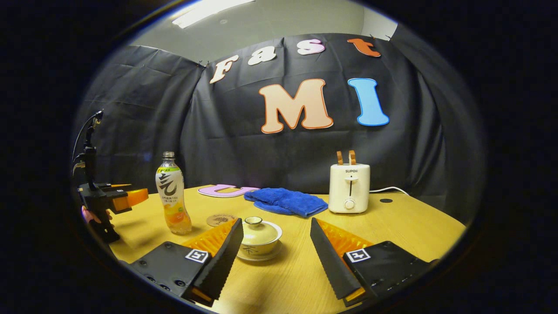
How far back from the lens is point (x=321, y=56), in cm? 60.6
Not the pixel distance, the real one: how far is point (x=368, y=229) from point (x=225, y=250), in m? 0.348
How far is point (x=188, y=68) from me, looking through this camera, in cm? 85.3
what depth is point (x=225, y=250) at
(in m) 0.077
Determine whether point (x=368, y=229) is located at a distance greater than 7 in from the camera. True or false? True
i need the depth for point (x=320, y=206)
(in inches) 18.0
